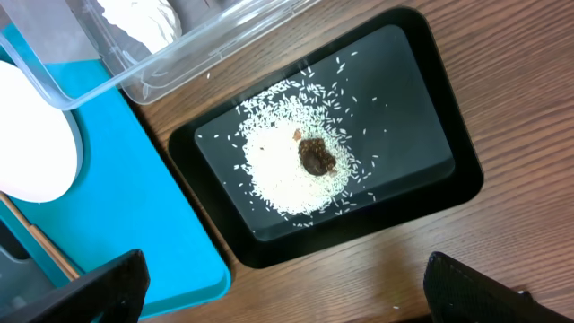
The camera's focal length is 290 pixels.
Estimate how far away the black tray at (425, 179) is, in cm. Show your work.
True span ≈ 28.5 cm
Edges: (195, 191), (453, 96)
Span in the image = √((453 − 195)² + (191 − 96)²) = 275 px
Depth = focal length × true span ÷ span in the image = 290 × 28.5 ÷ 275 = 30.1 cm
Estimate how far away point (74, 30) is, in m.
0.281
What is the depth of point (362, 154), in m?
0.310
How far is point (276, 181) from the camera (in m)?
0.339
